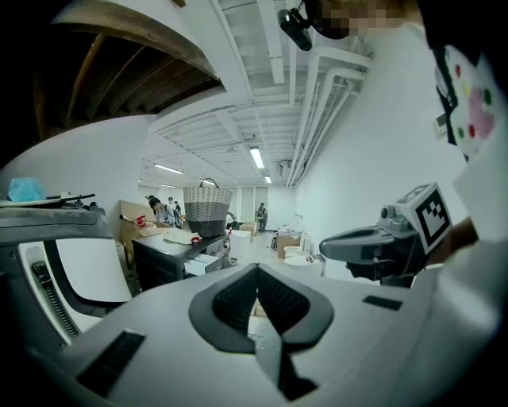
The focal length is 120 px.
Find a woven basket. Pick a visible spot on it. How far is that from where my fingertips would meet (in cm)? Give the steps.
Where the fingertips would meet: pixel (262, 259), depth ≈ 11.0 cm
Woven basket: pixel (207, 208), depth ≈ 89.8 cm
Forward = object depth − fingertip depth = 89.8 − 11.0 = 78.8 cm
Right of the fingertips ≈ -37.3 cm
Down from the fingertips ≈ -1.8 cm
Total distance = √(forward² + right² + down²) = √(78.8² + (-37.3)² + (-1.8)²) = 87.2 cm
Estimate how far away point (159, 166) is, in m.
3.203
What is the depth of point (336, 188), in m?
1.518
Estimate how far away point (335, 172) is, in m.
1.531
